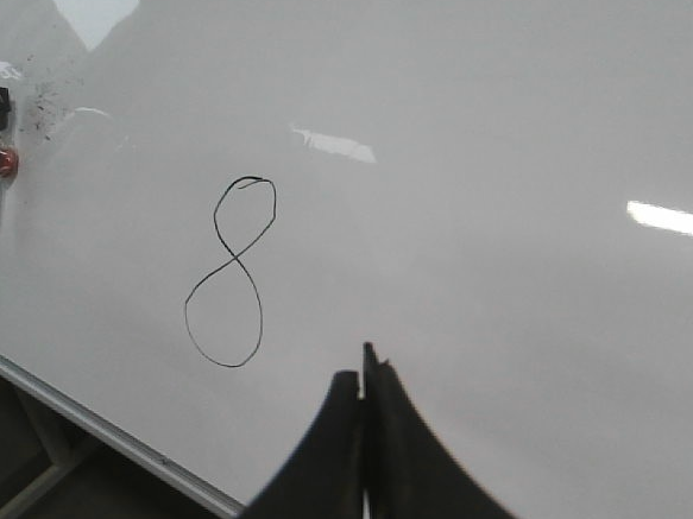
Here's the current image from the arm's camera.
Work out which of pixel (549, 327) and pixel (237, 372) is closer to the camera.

pixel (549, 327)

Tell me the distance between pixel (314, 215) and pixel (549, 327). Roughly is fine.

18 centimetres

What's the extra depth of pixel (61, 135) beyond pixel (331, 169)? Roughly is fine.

13 centimetres

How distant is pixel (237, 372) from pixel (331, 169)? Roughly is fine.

17 centimetres

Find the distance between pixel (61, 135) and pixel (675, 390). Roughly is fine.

52 centimetres

